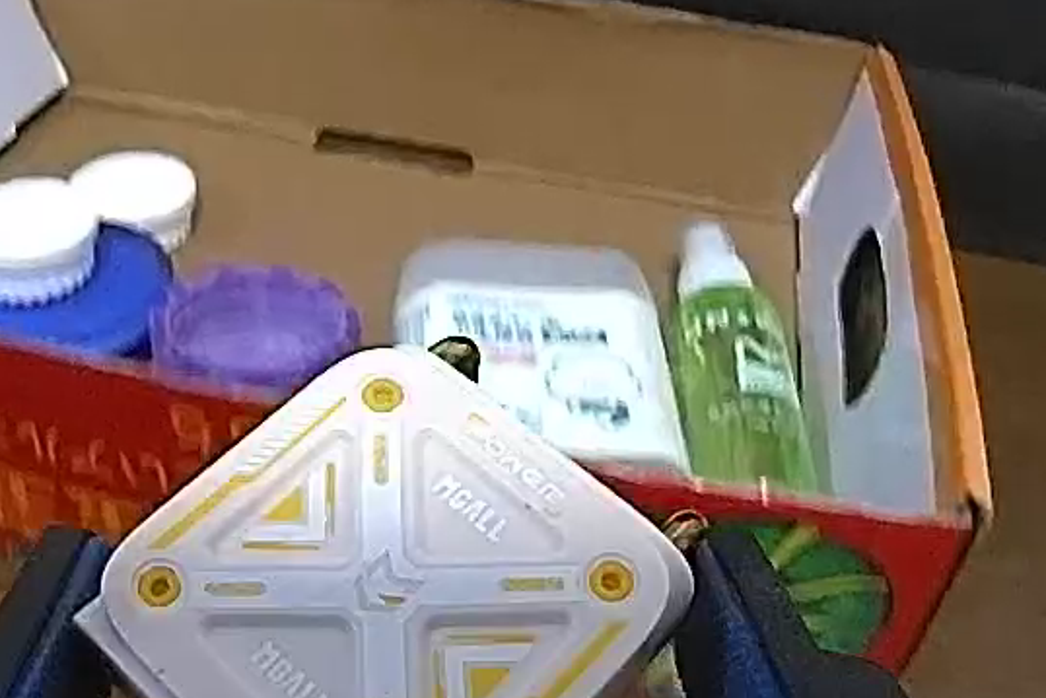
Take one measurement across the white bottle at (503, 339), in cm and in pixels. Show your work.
True size ~ 6.3 cm
Edges: (393, 323), (668, 364)
Size in pixels = sqrt((668 - 393)**2 + (364 - 323)**2) = 278 px
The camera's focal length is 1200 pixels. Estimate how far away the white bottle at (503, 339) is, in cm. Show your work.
Depth = focal length * true size / size in pixels = 1200 * 6.3 / 278 = 27.2 cm
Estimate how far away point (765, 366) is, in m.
0.279
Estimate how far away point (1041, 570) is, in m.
0.261
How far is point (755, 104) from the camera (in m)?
0.383
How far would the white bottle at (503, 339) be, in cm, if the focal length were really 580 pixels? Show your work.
Depth = focal length * true size / size in pixels = 580 * 6.3 / 278 = 13.1 cm
